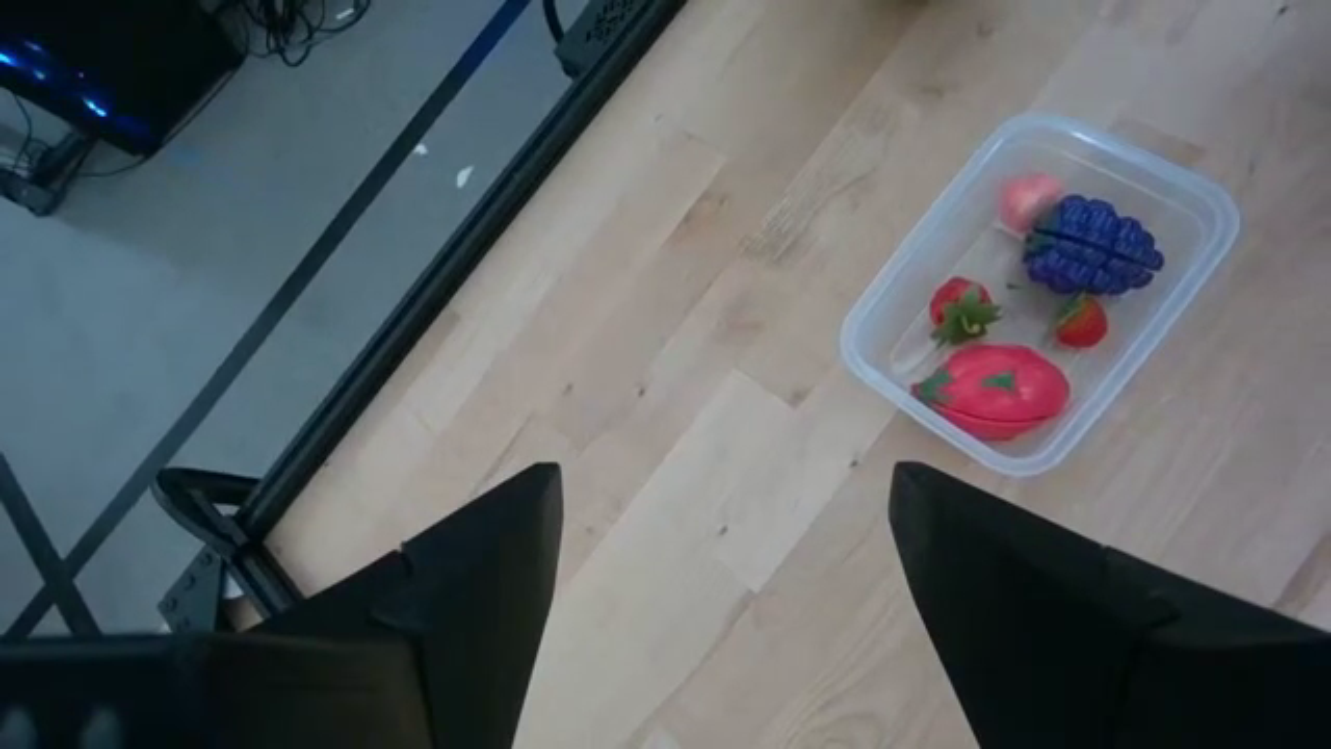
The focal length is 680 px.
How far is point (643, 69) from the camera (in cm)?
49.5
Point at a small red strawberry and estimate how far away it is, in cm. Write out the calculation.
Location: (1084, 323)
Edges: (1081, 294), (1081, 346)
Size in pixels = 346 - 294 = 52 px
Physical size ≈ 2.7 cm
Distance from the camera = focal length * physical size / size in pixels = 680 * 2.7 / 52 = 35.3 cm
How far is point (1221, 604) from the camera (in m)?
0.062
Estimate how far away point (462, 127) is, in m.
1.674
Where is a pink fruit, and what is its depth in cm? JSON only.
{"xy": [1032, 190], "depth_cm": 36.3}
